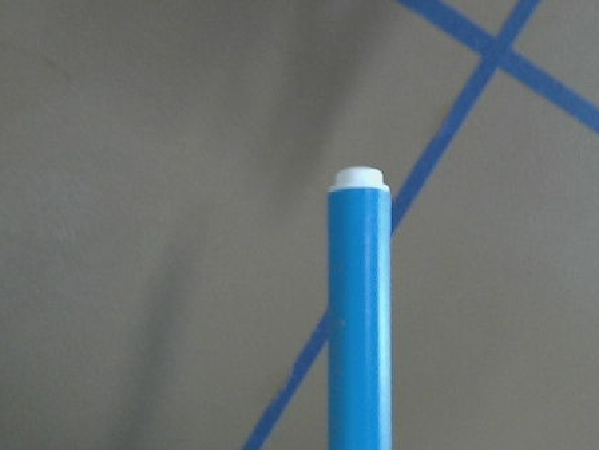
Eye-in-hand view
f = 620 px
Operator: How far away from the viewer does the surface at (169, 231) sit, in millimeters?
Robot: 267 mm
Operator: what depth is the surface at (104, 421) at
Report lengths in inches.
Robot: 11.6 in
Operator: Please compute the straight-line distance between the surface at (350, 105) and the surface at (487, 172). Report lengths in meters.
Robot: 0.082 m
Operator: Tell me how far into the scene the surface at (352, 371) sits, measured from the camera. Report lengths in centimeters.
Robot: 13.2 cm
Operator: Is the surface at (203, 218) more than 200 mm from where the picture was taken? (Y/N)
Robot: Y
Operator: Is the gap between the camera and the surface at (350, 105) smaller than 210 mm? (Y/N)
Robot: N
